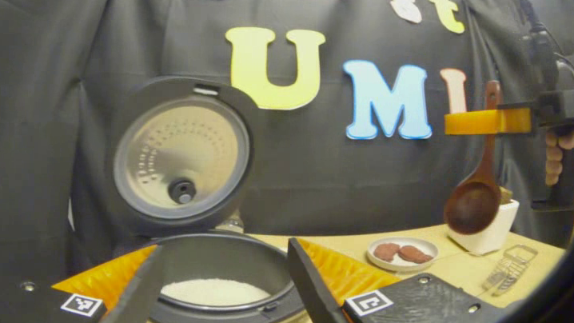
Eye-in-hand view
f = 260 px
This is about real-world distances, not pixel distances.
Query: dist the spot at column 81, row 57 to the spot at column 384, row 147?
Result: ~120.0 centimetres
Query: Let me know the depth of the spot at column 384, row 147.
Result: Maybe 94.0 centimetres.
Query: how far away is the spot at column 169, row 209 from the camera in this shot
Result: It's 38.0 centimetres away.
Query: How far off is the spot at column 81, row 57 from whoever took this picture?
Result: It's 61.1 centimetres away.
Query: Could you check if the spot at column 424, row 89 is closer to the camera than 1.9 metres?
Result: yes
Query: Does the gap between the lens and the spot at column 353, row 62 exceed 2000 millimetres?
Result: no
